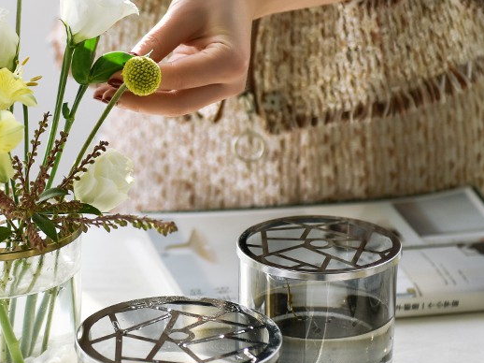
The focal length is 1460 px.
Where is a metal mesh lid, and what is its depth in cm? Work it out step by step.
Position in the image: (176, 340)
Edges: (77, 340), (280, 338)
Span in the image = sqrt((280 - 77)^2 + (340 - 338)^2) = 203 px
Physical span ≈ 14.3 cm
Distance = focal length * physical span / span in the image = 1460 * 14.3 / 203 = 102.8 cm
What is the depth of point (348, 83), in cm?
149.6
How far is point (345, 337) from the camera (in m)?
1.083
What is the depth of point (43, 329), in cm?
108.3
